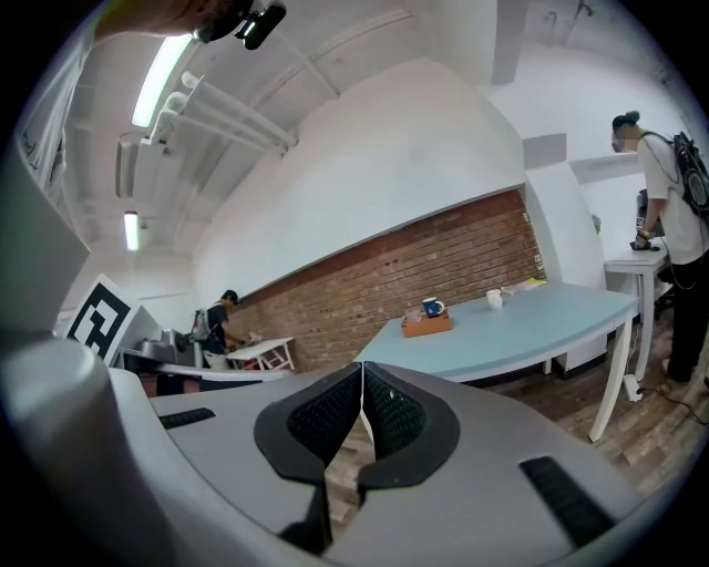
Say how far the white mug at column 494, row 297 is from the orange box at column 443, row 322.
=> The Euclidean distance from the white mug at column 494, row 297 to the orange box at column 443, row 322 measures 0.300 m.
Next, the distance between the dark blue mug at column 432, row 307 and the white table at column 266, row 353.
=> Going straight from the dark blue mug at column 432, row 307 to the white table at column 266, row 353 covers 1.744 m.
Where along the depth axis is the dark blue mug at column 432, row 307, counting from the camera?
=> The camera is separated from the dark blue mug at column 432, row 307 by 0.761 m.
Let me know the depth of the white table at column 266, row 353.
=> The distance from the camera to the white table at column 266, row 353 is 1.610 m.
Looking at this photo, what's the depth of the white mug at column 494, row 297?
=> The white mug at column 494, row 297 lies at roughly 0.705 m from the camera.
